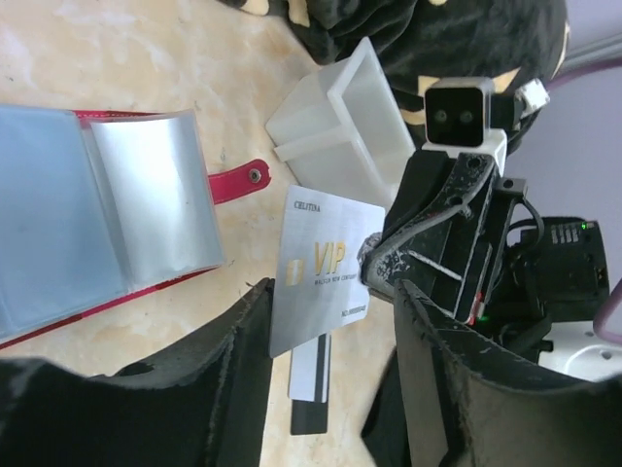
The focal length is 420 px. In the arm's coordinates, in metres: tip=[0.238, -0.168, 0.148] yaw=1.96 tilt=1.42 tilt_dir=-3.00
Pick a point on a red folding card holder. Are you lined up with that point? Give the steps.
Red folding card holder: pixel (33, 224)
Spot straight below the gripper: (313, 292)
Offset right in the image ≈ -0.054 m
Offset up in the image ≈ 0.033 m
Image right, in the arm's axes = (cos(yaw), sin(yaw)) = (cos(1.96), sin(1.96)) = (-0.379, 0.925)
Image up, in the arm's axes = (-sin(yaw), cos(yaw)) = (-0.925, -0.379)
Move = offset right × image right + offset up × image up = -0.054 × (-0.379, 0.925) + 0.033 × (-0.925, -0.379) = (-0.010, -0.062) m
Target = tip + move = (0.238, -0.168) + (-0.010, -0.062) = (0.228, -0.230) m
Length of the move = √((-0.010)² + (-0.062)²) = 0.063 m
Lined up (within 0.02 m)? 0.063 ≥ 0.02, so no
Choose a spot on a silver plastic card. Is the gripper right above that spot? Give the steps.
Silver plastic card: pixel (329, 268)
Spot straight below the gripper: (313, 292)
Offset right in the image ≈ 0.006 m
Offset up in the image ≈ 0.010 m
Image right, in the arm's axes = (cos(yaw), sin(yaw)) = (cos(1.96), sin(1.96)) = (-0.379, 0.925)
Image up, in the arm's axes = (-sin(yaw), cos(yaw)) = (-0.925, -0.379)
Move = offset right × image right + offset up × image up = 0.006 × (-0.379, 0.925) + 0.010 × (-0.925, -0.379) = (-0.012, 0.002) m
Target = tip + move = (0.238, -0.168) + (-0.012, 0.002) = (0.226, -0.166) m
Length of the move = √((-0.012)² + 0.002²) = 0.012 m
Lined up (within 0.02 m)? 0.012 < 0.02, so yes
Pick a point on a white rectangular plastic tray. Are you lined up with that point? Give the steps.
White rectangular plastic tray: pixel (344, 126)
Spot straight below the gripper: (313, 292)
Offset right in the image ≈ 0.108 m
Offset up in the image ≈ 0.166 m
Image right, in the arm's axes = (cos(yaw), sin(yaw)) = (cos(1.96), sin(1.96)) = (-0.379, 0.925)
Image up, in the arm's axes = (-sin(yaw), cos(yaw)) = (-0.925, -0.379)
Move = offset right × image right + offset up × image up = 0.108 × (-0.379, 0.925) + 0.166 × (-0.925, -0.379) = (-0.194, 0.037) m
Target = tip + move = (0.238, -0.168) + (-0.194, 0.037) = (0.044, -0.131) m
Length of the move = √((-0.194)² + 0.037²) = 0.197 m
Lined up (within 0.02 m)? 0.197 ≥ 0.02, so no
